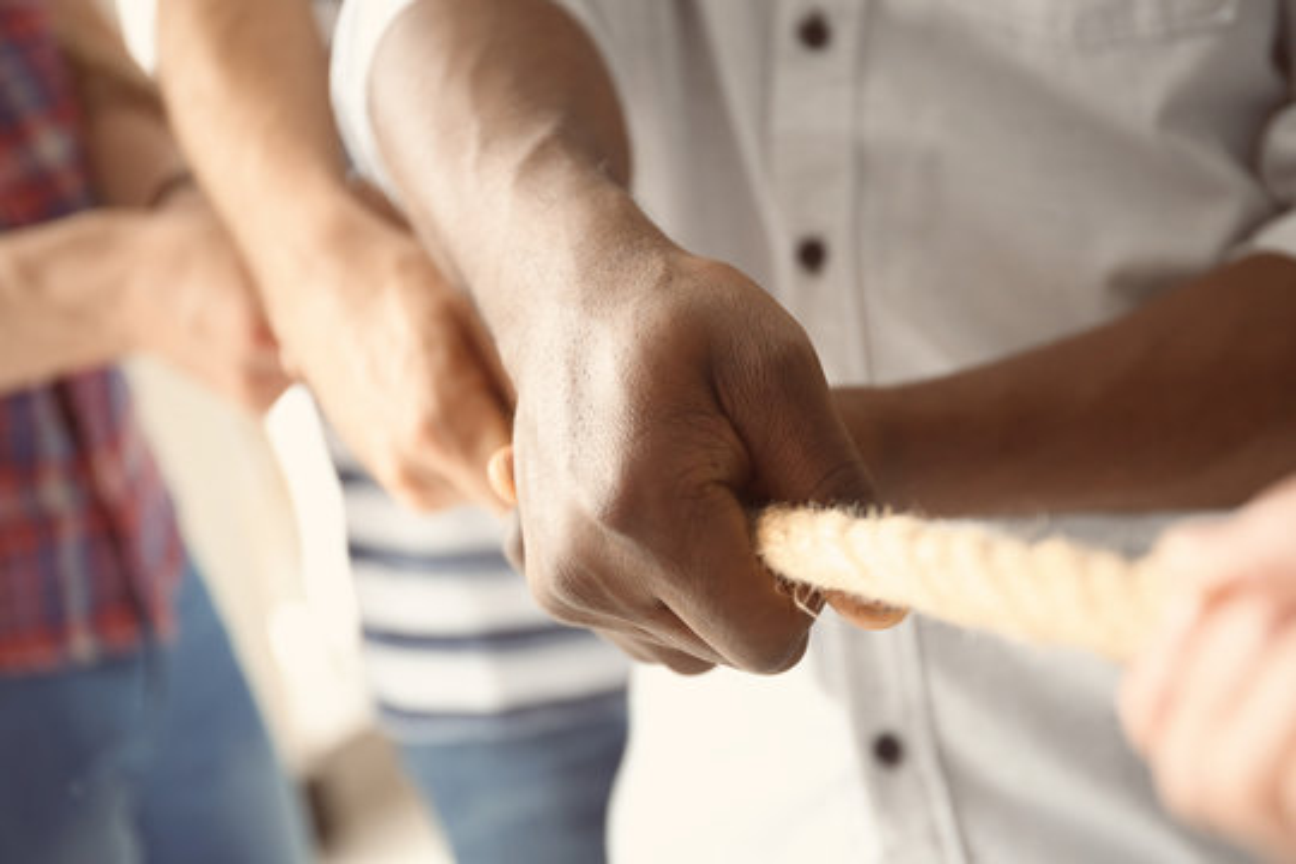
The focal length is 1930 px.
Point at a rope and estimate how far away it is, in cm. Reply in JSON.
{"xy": [968, 574], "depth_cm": 79.7}
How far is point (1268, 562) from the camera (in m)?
0.693
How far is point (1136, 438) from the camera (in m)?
1.189
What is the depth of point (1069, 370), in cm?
117.8
